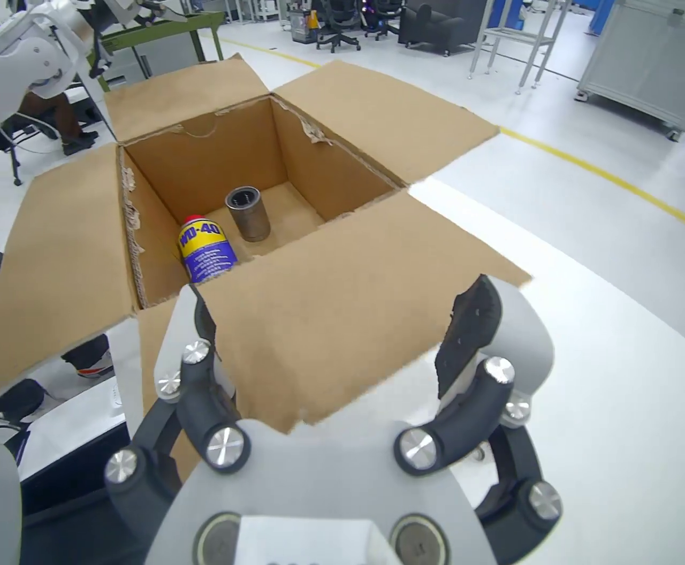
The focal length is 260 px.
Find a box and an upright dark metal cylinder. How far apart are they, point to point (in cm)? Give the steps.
Box: at (215, 155), depth ≈ 40.5 cm
Upright dark metal cylinder: at (248, 212), depth ≈ 36.9 cm
Difference across the image ≈ 12.1 cm
Depth difference = 40.5 - 36.9 = 3.6 cm
Distance = √(difference across the image² + depth difference²) = √(12.1² + 3.6²) = 12.6 cm
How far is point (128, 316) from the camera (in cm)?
17.6
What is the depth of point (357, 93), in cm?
32.8
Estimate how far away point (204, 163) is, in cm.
40.3
